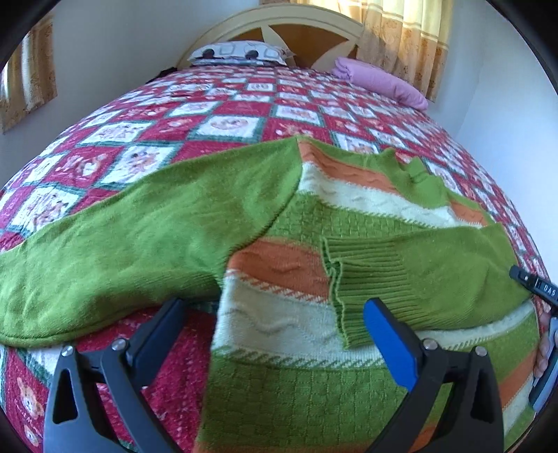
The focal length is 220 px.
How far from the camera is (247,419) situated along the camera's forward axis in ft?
0.23

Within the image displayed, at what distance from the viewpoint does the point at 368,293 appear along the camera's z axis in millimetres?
121

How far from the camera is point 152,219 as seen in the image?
0.14 meters

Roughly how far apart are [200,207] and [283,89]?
541 millimetres

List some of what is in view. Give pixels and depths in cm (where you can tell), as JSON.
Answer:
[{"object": "cream headboard", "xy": [279, 21]}, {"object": "small green sweater", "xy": [314, 222], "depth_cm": 15.4}]

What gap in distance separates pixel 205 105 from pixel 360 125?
1.000 feet

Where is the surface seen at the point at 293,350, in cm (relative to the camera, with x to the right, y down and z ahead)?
(1.1, 5.7, 9.7)

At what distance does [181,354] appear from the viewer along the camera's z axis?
0.10 metres

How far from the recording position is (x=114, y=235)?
0.13 m

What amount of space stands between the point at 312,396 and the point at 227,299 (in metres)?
0.07

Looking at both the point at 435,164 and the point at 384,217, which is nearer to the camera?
the point at 384,217

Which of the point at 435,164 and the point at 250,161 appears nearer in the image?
the point at 250,161

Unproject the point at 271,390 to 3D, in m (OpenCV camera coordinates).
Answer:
(0.000, 0.073, 0.083)

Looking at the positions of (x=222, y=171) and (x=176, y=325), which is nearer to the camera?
(x=176, y=325)

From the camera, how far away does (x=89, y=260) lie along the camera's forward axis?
11.0 centimetres

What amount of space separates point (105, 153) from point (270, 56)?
1109mm

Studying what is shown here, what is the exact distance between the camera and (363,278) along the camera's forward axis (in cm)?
12.6

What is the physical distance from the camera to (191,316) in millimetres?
110
